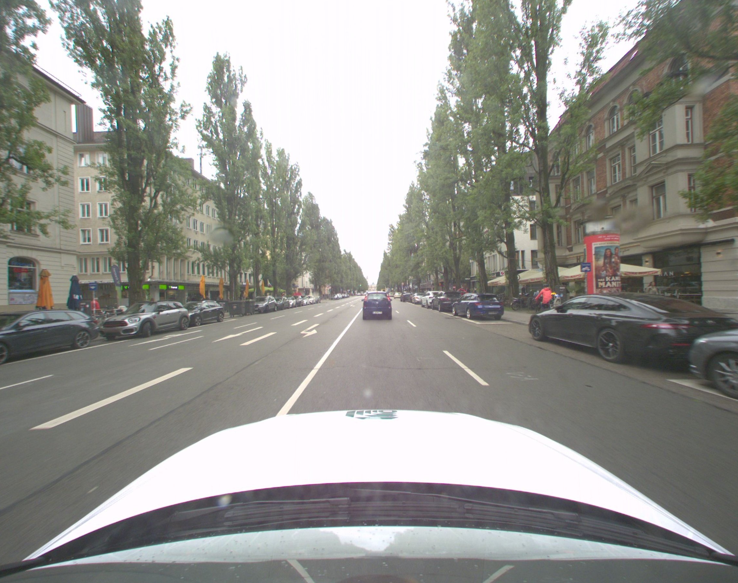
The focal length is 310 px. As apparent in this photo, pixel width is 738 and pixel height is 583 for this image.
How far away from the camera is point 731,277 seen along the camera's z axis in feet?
50.7

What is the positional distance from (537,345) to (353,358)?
17.4ft

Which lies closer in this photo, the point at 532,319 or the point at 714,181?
the point at 714,181

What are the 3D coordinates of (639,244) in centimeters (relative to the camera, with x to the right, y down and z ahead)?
(1773, -303, 2076)

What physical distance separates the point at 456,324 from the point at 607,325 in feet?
26.3

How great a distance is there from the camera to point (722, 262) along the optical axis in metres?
15.9

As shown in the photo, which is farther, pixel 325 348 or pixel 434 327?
pixel 434 327

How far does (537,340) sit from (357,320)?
1000cm

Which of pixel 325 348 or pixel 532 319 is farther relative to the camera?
pixel 532 319

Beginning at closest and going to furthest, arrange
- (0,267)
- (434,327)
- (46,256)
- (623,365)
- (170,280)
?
(623,365) → (434,327) → (0,267) → (46,256) → (170,280)

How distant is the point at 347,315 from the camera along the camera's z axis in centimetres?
2135

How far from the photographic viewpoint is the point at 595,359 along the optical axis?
6863 mm

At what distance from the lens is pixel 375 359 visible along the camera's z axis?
7186mm

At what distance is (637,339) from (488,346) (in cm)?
328

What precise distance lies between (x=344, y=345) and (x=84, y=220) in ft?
130

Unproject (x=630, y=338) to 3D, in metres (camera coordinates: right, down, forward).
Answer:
(5.05, 0.90, 6.12)

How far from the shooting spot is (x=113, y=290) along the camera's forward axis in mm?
33232

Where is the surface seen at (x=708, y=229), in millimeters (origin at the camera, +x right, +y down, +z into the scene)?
(17483, -3161, 16320)

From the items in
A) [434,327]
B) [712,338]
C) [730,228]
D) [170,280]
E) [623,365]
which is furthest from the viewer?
[170,280]

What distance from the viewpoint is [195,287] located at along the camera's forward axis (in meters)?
40.6

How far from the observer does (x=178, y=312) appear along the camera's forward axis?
15.8 metres

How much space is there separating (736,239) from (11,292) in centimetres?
4152

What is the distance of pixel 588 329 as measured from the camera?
24.2ft
